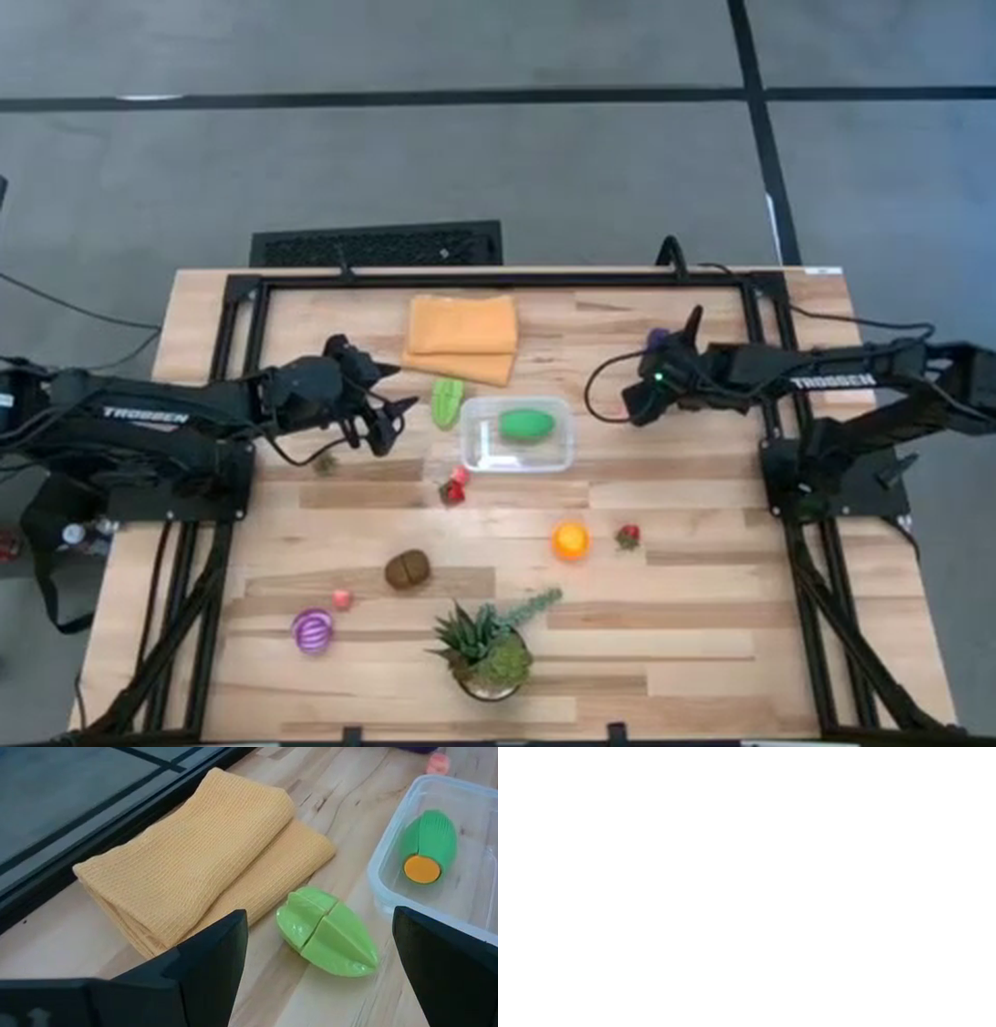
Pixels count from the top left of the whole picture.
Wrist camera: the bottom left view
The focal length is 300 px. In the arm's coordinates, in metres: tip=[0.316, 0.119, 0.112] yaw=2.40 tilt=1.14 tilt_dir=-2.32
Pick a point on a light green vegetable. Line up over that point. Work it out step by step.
Light green vegetable: at (330, 933)
Where the gripper would land: (303, 1026)
Offset right in the picture ≈ 0.018 m
Offset up in the picture ≈ 0.047 m
Picture right, in the arm's axes = (cos(yaw), sin(yaw)) = (cos(2.40), sin(2.40)) = (-0.737, 0.675)
Picture up, in the arm's axes = (-sin(yaw), cos(yaw)) = (-0.675, -0.737)
Move = offset right × picture right + offset up × picture up = 0.018 × (-0.737, 0.675) + 0.047 × (-0.675, -0.737) = (-0.045, -0.022) m
Target = tip + move = (0.316, 0.119) + (-0.045, -0.022) = (0.271, 0.097) m
Distance to move = √((-0.045)² + (-0.022)²) = 0.050 m
Already lined up (within 0.02 m)? 0.050 ≥ 0.02, so no
